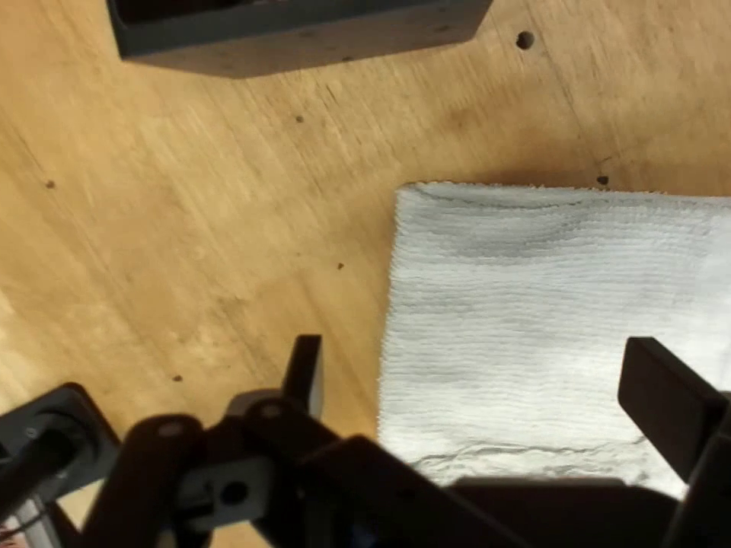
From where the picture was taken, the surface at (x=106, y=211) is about 37 cm away.
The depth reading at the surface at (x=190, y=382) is 40 cm.
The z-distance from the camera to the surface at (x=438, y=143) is 33 cm.
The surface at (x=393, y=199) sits 34 cm from the camera.
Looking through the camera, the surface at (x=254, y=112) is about 34 cm away.
